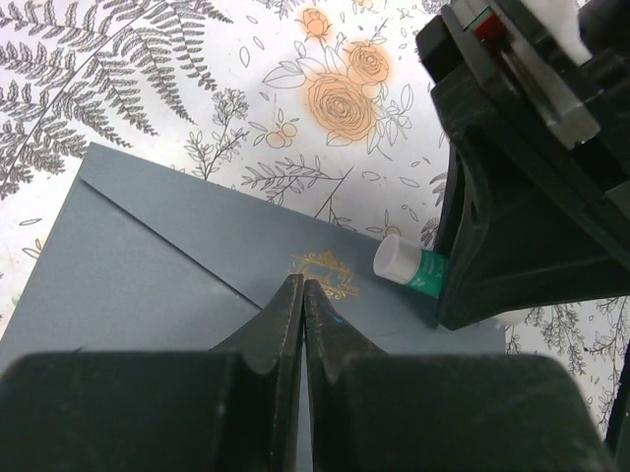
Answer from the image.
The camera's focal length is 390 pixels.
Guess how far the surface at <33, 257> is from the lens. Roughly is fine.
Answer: 14 cm
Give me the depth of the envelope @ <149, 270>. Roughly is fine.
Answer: 15 cm
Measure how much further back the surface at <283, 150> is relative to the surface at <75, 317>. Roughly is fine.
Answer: 5 cm
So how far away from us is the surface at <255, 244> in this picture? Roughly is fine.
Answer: 17 cm
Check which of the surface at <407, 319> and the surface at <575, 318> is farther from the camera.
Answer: The surface at <575, 318>
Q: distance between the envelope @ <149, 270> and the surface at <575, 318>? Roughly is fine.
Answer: 24 cm
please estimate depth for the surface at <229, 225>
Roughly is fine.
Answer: 17 cm
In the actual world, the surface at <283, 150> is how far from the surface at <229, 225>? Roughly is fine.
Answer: 5 cm
